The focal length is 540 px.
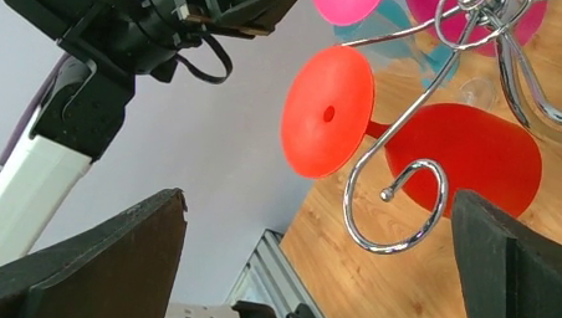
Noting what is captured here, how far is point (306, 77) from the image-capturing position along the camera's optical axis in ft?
1.016

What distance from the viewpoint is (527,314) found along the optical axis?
8.7cm

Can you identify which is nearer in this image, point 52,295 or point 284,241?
point 52,295

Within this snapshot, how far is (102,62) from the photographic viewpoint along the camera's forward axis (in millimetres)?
436

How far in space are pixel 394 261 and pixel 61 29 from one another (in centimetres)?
47.2

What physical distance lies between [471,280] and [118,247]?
79 millimetres

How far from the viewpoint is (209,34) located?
41.8 centimetres

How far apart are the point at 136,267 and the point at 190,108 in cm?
76.5

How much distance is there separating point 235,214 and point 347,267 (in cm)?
27.5

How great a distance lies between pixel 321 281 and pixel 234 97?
324mm

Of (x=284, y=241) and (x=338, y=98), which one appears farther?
(x=284, y=241)

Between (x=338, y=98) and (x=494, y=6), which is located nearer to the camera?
(x=494, y=6)

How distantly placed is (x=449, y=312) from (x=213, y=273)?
1.697 feet

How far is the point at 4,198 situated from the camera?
1.559ft

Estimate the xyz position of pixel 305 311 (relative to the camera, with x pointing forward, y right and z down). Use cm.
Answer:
(80.9, 3.9, 22.6)

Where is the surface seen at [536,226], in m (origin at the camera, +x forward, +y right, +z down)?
(0.526, 0.262, 0.070)

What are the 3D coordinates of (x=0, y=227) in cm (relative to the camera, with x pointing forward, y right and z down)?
(48.4, -23.6, 5.8)

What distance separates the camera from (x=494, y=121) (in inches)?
13.51

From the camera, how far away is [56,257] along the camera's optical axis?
0.098m

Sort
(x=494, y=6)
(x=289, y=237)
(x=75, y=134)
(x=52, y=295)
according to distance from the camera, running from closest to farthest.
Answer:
(x=52, y=295), (x=494, y=6), (x=75, y=134), (x=289, y=237)

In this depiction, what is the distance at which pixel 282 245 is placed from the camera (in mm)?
935

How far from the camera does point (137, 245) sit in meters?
0.118

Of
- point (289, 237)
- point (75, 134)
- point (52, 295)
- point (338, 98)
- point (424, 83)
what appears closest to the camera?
point (52, 295)
